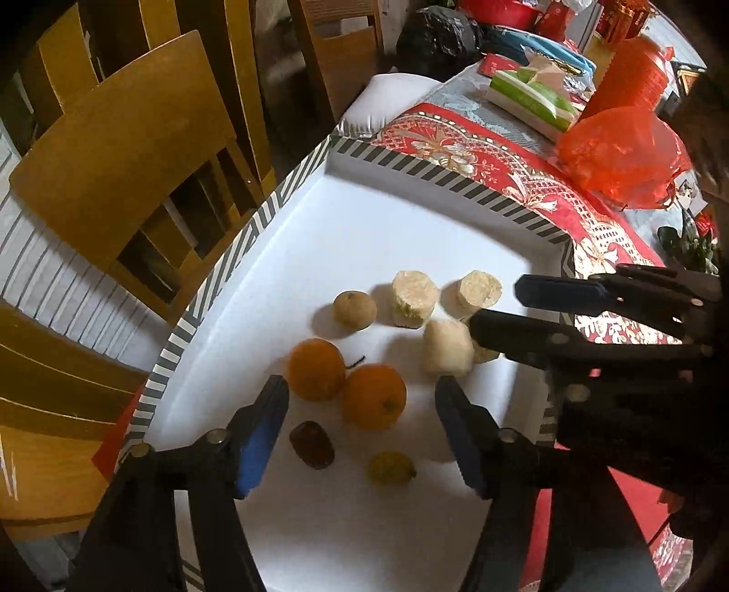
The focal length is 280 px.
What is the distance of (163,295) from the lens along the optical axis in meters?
0.550

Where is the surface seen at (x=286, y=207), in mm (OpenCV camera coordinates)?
(-57, -75, 197)

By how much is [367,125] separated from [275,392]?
690 millimetres

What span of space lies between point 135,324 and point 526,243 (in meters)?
0.751

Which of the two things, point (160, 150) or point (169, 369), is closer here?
point (169, 369)

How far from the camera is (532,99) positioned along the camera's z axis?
29.3cm

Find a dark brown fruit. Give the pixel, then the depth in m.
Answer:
(312,444), 0.133 m

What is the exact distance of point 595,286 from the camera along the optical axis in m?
0.101

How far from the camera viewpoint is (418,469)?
5.70 inches

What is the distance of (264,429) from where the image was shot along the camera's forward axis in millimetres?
84

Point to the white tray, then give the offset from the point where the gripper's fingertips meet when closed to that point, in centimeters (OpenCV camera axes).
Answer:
(410, 237), offset (3.7, -8.8, 7.8)

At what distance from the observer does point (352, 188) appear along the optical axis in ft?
0.739

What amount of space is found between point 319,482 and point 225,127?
0.584m

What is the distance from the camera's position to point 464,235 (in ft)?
0.702

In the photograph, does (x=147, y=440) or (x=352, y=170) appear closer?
(x=147, y=440)

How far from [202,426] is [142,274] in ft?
1.729

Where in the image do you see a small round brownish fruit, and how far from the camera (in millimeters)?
(354,308), 160 millimeters

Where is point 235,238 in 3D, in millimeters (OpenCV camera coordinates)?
(-77, -41, 155)

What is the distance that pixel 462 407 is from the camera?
0.289 feet

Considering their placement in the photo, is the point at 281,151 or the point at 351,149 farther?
the point at 281,151

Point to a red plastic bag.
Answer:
(622, 155)
